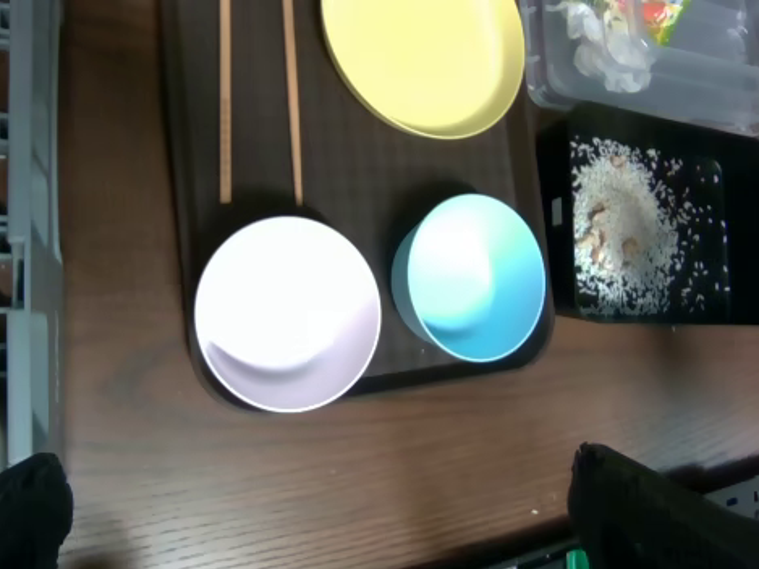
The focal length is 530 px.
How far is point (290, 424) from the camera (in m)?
0.367
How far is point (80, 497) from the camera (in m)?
0.319
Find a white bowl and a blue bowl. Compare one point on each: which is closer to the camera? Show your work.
White bowl: pixel (287, 316), depth ~ 36.3 cm
Blue bowl: pixel (466, 277), depth ~ 41.3 cm
Comparison: 36.3 < 41.3
Answer: white bowl
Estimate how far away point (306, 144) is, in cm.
38.3
